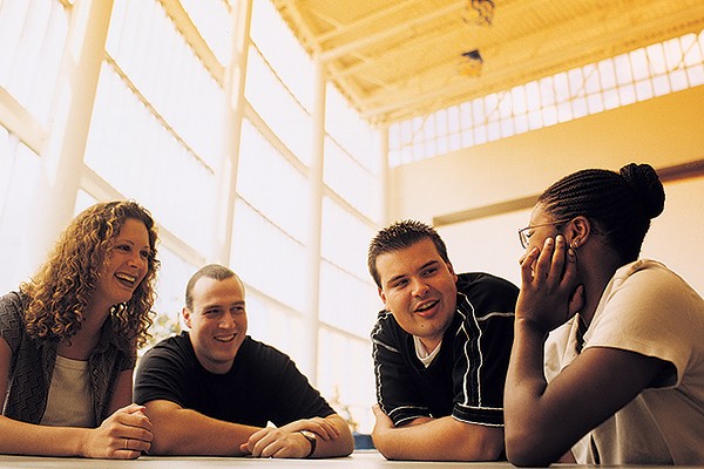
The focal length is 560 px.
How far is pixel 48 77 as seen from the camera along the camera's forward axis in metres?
6.18

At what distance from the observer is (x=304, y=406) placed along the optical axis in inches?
118

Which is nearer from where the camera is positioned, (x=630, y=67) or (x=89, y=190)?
(x=89, y=190)

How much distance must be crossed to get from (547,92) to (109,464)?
56.6ft

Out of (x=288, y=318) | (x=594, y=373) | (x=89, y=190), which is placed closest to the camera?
(x=594, y=373)

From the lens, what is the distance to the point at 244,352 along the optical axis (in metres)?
3.08

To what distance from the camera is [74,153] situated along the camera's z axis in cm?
584

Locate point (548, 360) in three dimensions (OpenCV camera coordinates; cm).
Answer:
(67, 43, 190)

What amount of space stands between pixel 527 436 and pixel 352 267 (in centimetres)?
1405

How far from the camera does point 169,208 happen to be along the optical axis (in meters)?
8.61

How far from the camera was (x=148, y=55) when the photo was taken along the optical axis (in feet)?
27.8

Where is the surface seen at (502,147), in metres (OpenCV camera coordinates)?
(4.53, -2.63, 16.77)

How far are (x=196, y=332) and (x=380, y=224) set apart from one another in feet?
47.0

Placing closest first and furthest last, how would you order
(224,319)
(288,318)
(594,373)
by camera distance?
(594,373) < (224,319) < (288,318)

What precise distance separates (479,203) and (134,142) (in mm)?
11163

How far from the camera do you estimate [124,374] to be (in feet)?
8.25

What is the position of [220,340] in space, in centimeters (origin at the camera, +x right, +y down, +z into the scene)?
(-68, 55, 287)

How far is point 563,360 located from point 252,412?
1.75 m

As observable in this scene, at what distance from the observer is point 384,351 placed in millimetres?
2400

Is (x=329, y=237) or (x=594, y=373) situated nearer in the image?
(x=594, y=373)

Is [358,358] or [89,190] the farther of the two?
[358,358]

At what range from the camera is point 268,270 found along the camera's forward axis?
11.6 metres

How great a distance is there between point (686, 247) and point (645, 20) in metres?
6.29
